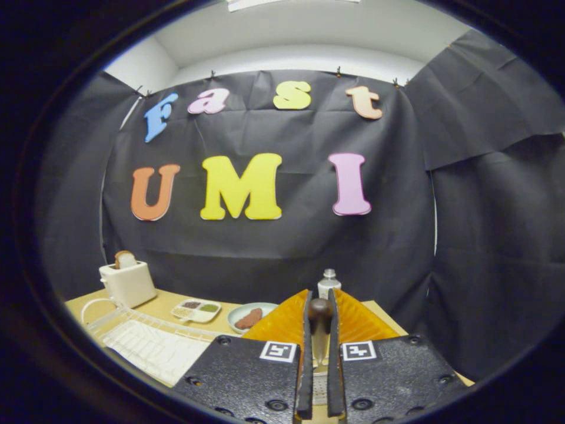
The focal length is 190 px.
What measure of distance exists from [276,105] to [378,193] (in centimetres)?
66.9

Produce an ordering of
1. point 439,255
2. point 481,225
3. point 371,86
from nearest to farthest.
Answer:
point 481,225 → point 439,255 → point 371,86

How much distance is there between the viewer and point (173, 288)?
69.6 centimetres

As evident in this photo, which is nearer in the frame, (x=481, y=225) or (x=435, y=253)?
(x=481, y=225)

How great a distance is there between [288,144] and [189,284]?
80.3cm

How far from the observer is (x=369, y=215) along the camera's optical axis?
714 millimetres

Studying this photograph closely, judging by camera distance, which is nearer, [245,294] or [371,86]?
[245,294]

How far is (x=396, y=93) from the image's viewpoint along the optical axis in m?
0.750

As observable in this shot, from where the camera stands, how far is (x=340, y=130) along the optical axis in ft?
2.464

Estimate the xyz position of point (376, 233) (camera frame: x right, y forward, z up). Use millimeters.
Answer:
(381, 705, -101)

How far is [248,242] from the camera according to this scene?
71.4cm

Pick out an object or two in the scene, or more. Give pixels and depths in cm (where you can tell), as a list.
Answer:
- dish rack (151, 344)
- plate (263, 307): 56.7 cm
- spoon (320, 330)
- light wooden table (166, 302)
- small divided tray (197, 310): 51.6 cm
- white toaster (128, 283)

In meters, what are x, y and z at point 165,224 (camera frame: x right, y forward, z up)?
(-0.530, 0.725, -0.054)

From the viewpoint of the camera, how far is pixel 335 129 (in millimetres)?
751

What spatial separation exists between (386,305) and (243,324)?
2.030ft

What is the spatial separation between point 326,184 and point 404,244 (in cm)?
45.2

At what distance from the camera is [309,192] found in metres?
0.730

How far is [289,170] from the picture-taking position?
29.31 inches
